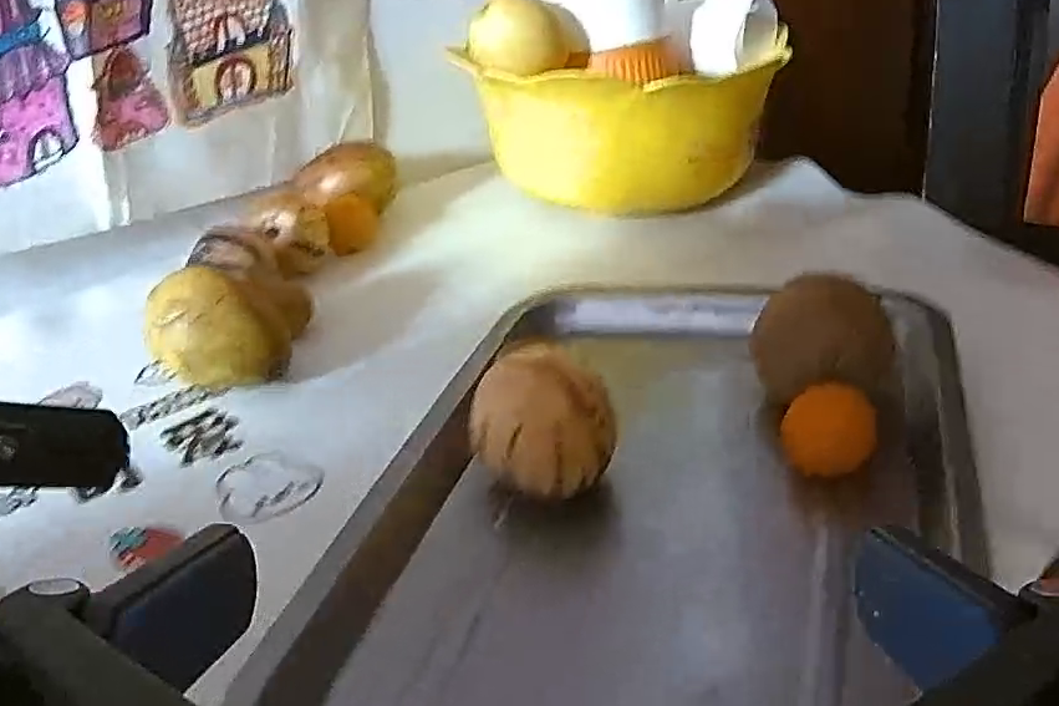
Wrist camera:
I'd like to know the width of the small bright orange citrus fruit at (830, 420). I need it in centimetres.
3.4 cm

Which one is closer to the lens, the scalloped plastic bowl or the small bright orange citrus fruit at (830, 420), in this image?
the small bright orange citrus fruit

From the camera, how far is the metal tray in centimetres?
26.4 cm

